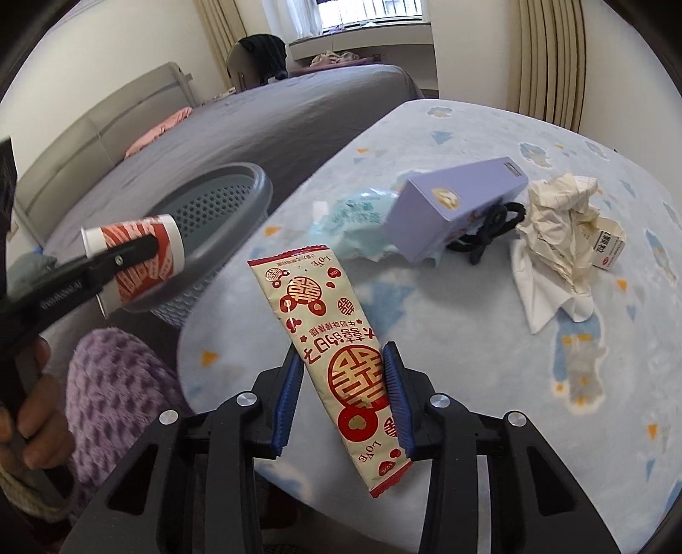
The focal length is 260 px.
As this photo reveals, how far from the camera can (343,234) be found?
0.564ft

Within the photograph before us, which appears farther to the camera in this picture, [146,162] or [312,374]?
[146,162]

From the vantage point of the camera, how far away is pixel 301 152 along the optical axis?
0.568 meters

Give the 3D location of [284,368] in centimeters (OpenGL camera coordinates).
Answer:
(-2.2, -2.9, -9.6)

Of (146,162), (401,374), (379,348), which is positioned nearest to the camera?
(401,374)

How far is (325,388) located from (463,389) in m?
0.082

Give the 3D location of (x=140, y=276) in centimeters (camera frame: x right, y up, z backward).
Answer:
(-14.4, 1.1, -14.6)

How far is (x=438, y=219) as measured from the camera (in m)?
0.117

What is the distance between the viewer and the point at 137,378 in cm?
22.1

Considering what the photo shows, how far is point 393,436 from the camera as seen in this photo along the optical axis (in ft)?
0.324

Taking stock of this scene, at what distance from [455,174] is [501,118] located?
0.420m

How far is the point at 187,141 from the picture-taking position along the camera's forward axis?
58.4 cm

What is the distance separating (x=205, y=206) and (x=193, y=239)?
0.066 meters

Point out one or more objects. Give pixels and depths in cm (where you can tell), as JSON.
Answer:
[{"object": "black cord", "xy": [490, 230]}, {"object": "red-and-cream wrapper", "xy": [324, 341], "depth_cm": 11.0}, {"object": "purple box", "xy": [460, 205], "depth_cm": 12.1}]

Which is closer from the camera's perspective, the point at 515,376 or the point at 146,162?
the point at 515,376

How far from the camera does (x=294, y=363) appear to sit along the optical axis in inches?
3.92

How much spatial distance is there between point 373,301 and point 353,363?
0.242 feet

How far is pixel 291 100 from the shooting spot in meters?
0.568
